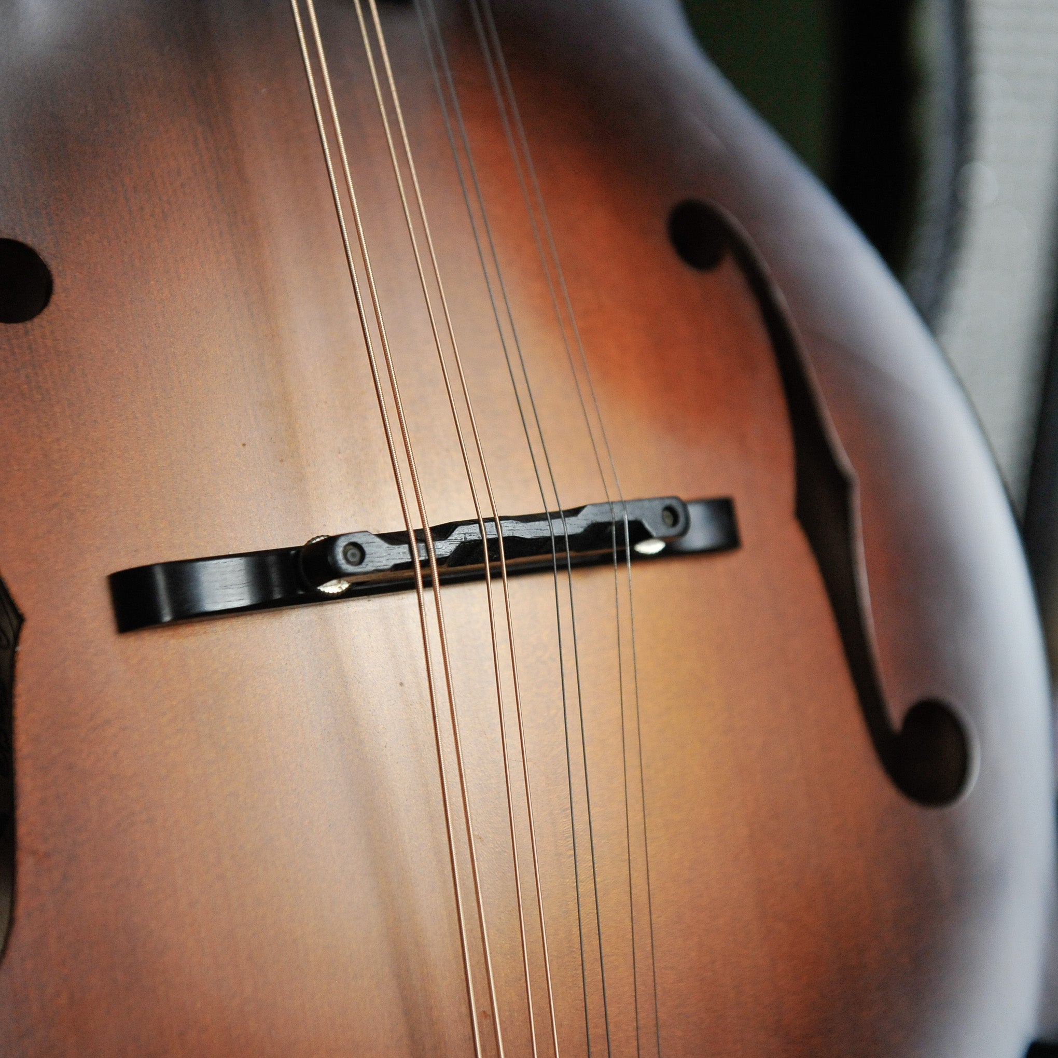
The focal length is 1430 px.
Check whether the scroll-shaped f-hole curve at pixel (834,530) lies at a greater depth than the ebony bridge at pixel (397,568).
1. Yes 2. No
1. Yes
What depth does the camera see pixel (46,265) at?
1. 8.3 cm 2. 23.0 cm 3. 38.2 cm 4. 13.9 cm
2. 23.0 cm
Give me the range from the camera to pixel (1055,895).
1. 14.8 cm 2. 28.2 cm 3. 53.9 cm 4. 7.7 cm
2. 28.2 cm
